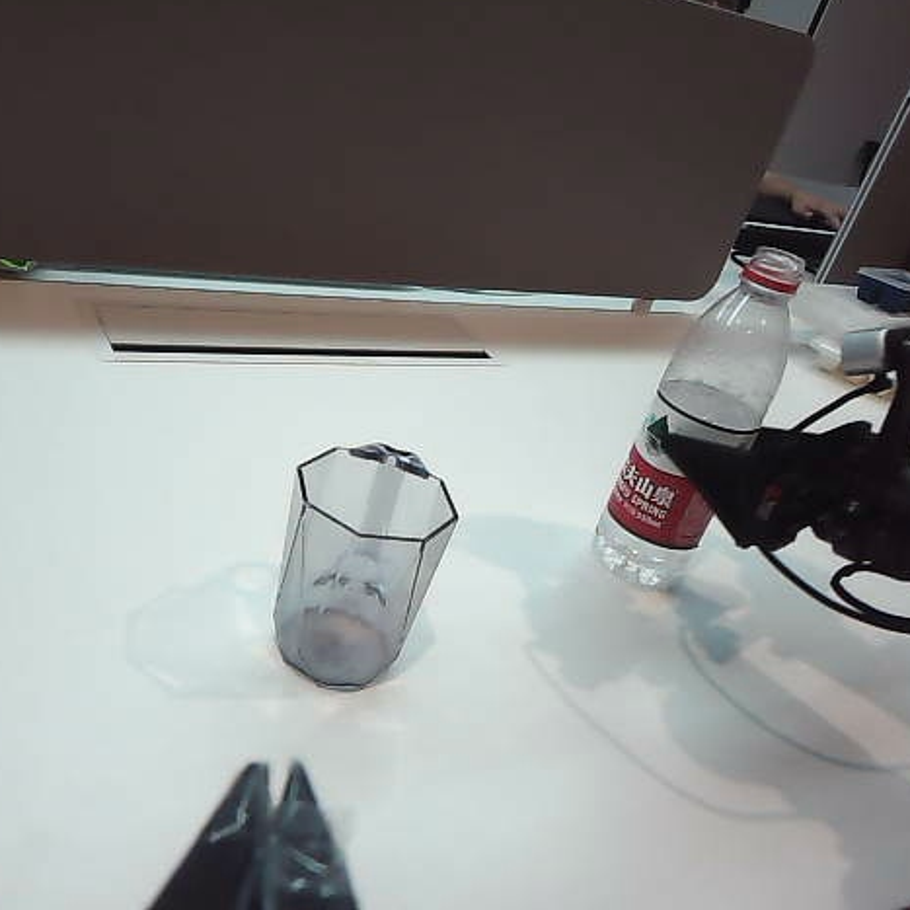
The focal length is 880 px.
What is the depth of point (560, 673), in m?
0.505
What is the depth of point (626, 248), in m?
1.060
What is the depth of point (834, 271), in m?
1.393
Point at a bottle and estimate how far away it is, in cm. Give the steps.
Position in the image: (720, 382)
Edge pixels: (627, 580), (781, 252)
Apparent size = √((781 − 627)² + (580 − 252)²) = 362 px
True size ≈ 22.9 cm
Distance = focal length × true size ÷ apparent size = 880 × 22.9 ÷ 362 = 55.7 cm
